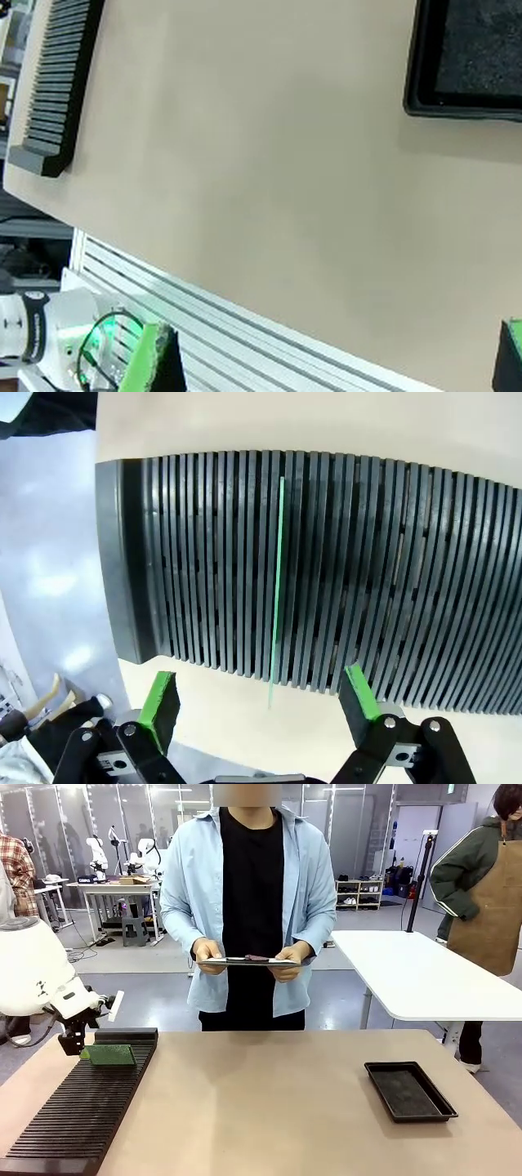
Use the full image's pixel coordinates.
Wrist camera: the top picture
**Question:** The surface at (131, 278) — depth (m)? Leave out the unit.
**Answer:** 0.969

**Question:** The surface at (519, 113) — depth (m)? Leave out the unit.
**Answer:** 0.328

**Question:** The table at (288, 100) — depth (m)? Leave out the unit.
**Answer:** 0.518

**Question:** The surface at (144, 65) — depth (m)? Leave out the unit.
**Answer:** 0.715

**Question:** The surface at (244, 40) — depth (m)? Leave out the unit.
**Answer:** 0.572

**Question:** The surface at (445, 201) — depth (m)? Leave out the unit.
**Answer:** 0.395

